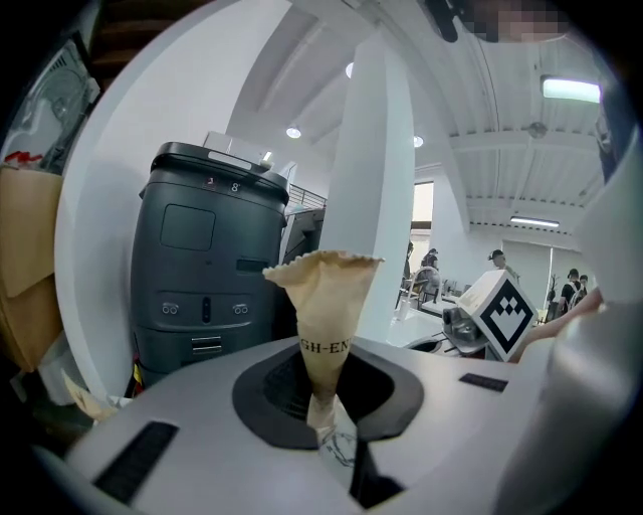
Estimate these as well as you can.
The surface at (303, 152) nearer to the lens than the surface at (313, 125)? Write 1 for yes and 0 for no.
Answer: 0
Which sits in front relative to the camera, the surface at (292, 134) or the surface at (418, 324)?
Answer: The surface at (418, 324)
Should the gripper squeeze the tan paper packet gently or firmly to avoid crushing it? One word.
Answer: gently
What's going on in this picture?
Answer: A tan paper packet stands upright in front of the camera in a white-walled workspace, with a big dark grey case behind it and several people in the background.
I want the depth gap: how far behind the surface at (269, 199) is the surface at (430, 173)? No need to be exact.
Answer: Roughly 3.8 meters
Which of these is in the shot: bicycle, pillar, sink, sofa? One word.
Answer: pillar
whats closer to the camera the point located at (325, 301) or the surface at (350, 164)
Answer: The point located at (325, 301)
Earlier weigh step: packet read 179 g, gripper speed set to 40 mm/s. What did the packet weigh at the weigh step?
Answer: 179 g
